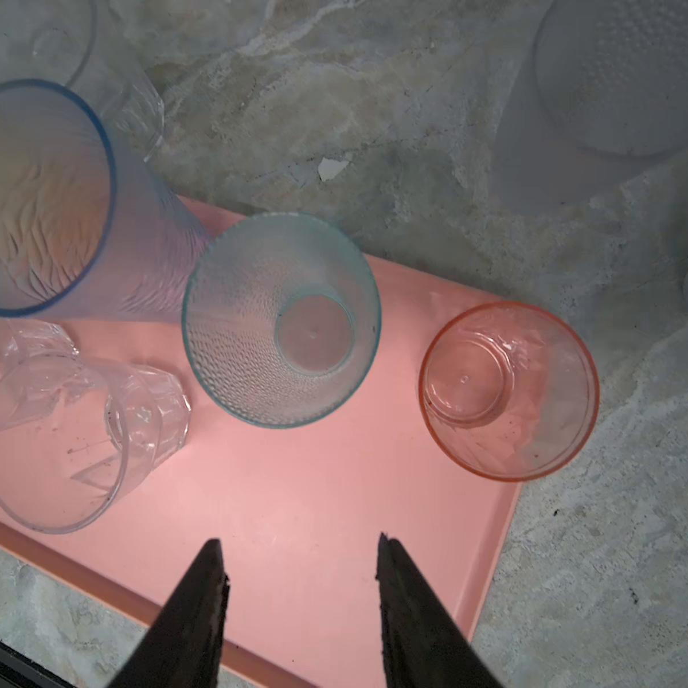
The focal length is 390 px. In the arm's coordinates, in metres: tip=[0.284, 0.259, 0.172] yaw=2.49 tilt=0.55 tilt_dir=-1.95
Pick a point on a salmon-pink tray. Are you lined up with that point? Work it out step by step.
Salmon-pink tray: at (300, 495)
Where the gripper would land: (333, 439)
Error right in the picture ~ -0.023 m
Error up in the picture ~ -0.036 m
Picture right, in the arm's axes = (cos(yaw), sin(yaw)) = (cos(2.49), sin(2.49)) = (-0.795, 0.606)
Picture up, in the arm's axes = (-sin(yaw), cos(yaw)) = (-0.606, -0.795)
Move = error right * picture right + error up * picture up = -0.023 * (-0.795, 0.606) + (-0.036) * (-0.606, -0.795) = (0.040, 0.015) m
Goal = tip + move = (0.284, 0.259) + (0.040, 0.015) = (0.324, 0.274) m
Distance to move = sqrt(0.040**2 + 0.015**2) = 0.043 m
Lined up (within 0.02 m)? 0.043 >= 0.02, so no
